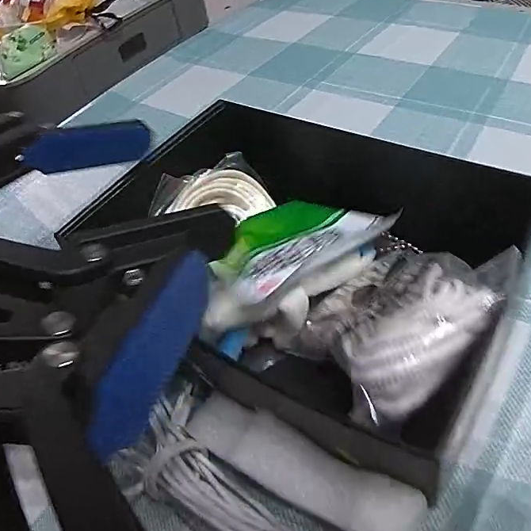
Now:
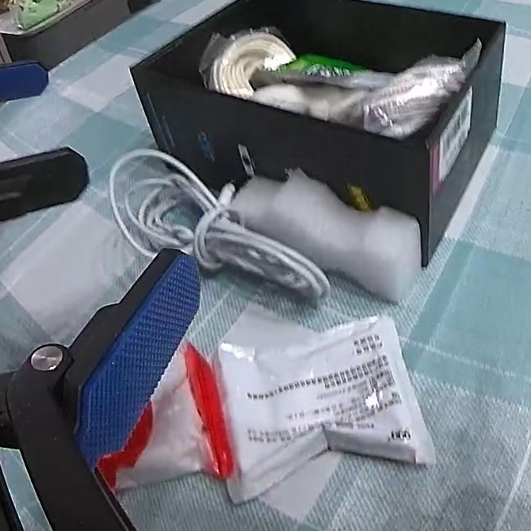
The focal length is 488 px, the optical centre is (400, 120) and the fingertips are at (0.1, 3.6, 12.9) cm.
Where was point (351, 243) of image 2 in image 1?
[339, 512]
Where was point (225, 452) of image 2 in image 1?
out of view
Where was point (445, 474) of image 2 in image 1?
out of view
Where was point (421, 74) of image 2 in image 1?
[434, 318]
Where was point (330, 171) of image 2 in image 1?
[308, 434]
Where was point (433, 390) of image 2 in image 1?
out of view
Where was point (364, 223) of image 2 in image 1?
[356, 491]
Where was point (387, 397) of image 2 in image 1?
out of view
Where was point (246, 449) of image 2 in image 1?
out of view
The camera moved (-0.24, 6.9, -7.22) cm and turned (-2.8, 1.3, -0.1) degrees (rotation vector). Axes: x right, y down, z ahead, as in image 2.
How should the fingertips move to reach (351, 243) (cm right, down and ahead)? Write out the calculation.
Same point in image 1: (339, 512)
Lens distortion: too large to triangulate
Estimated depth ~ 19.6 cm
Right of the camera ~ -2.0 cm
Down from the camera ~ 5.1 cm
Offset = (right, down, depth) - fingertips = (-2.0, 5.1, 19.6) - (0.1, 3.6, 12.9) = (-2.1, 1.5, 6.7) cm
Between the fingers? no
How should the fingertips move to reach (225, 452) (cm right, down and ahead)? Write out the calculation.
Same point in image 1: out of view, so can't triangulate
Estimated depth ~ 13.1 cm
Right of the camera ~ -6.0 cm
Down from the camera ~ 11.5 cm
Offset = (right, down, depth) - fingertips = (-6.0, 11.5, 13.1) - (0.1, 3.6, 12.9) = (-6.1, 7.9, 0.2) cm
Between the fingers? no
